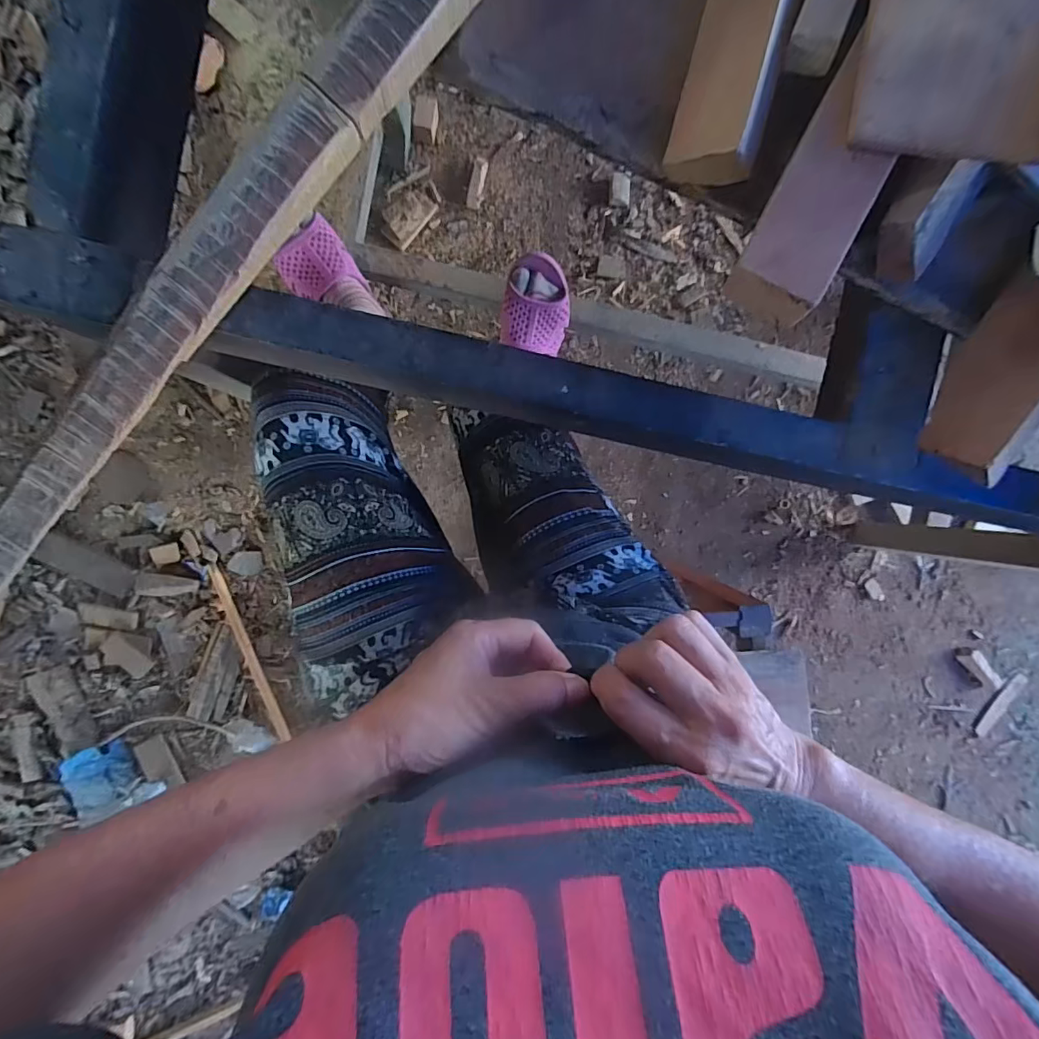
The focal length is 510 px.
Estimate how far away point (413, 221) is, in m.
0.93
